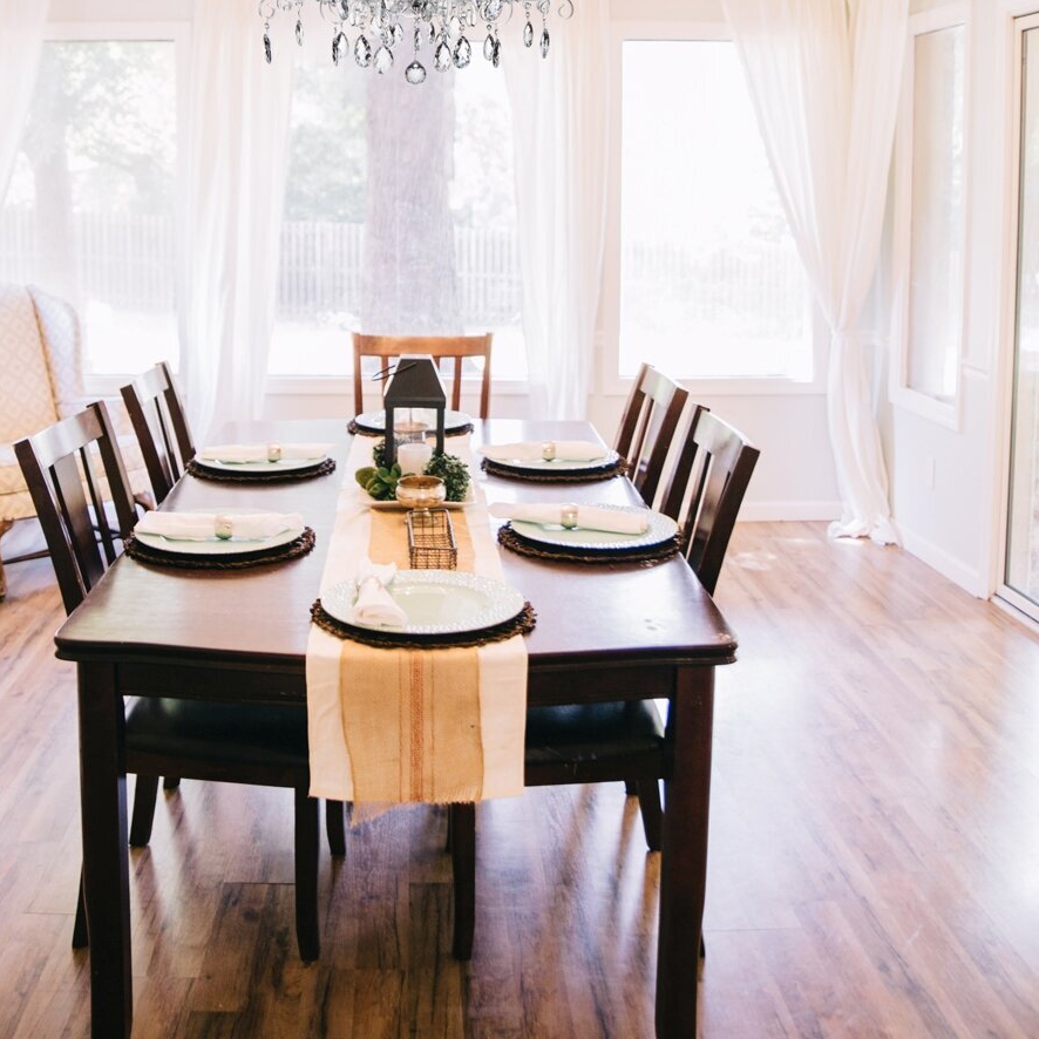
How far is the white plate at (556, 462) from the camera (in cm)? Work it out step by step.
Opposite edges: (484, 459), (616, 453)
Actual size ≈ 32.6 cm
Size in pixels = √((616 − 484)² + (459 − 453)²) = 132 px
Focal length ≈ 1320 px
Distance from the camera = focal length × actual size ÷ size in pixels = 1320 × 32.6 ÷ 132 = 326.0 cm
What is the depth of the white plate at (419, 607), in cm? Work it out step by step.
Opposite edges: (313, 606), (526, 606)
Actual size ≈ 34.9 cm
Size in pixels = 526 − 313 = 213 px
Distance from the camera = focal length × actual size ÷ size in pixels = 1320 × 34.9 ÷ 213 = 216.3 cm
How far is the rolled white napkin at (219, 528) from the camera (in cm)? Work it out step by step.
Opposite edges: (134, 526), (303, 528)
Actual size ≈ 32.9 cm
Size in pixels = √((303 − 134)² + (528 − 526)²) = 169 px
Distance from the camera = focal length × actual size ÷ size in pixels = 1320 × 32.9 ÷ 169 = 257.0 cm
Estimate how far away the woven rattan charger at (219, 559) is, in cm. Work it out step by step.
Opposite edges: (125, 553), (315, 544)
Actual size ≈ 35.2 cm
Size in pixels = √((315 − 125)² + (553 − 544)²) = 190 px
Distance from the camera = focal length × actual size ÷ size in pixels = 1320 × 35.2 ÷ 190 = 244.5 cm
